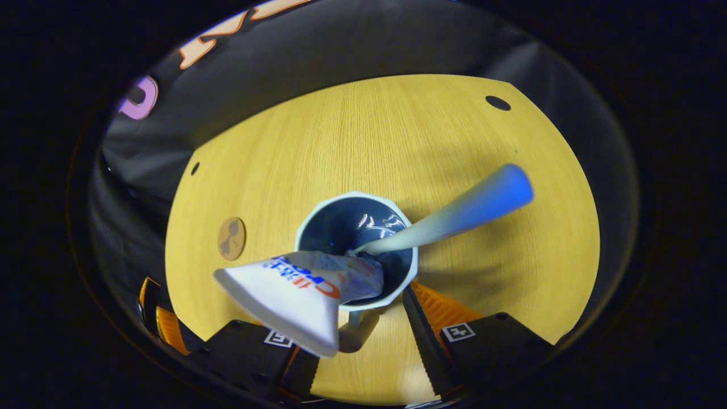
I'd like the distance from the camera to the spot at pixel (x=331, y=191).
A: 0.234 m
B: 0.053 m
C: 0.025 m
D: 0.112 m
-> A: 0.234 m
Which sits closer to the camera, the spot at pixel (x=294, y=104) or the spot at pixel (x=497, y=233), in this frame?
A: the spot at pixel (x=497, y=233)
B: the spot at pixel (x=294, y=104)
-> A: the spot at pixel (x=497, y=233)
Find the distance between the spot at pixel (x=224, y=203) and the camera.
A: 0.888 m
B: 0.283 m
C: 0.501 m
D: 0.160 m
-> B: 0.283 m
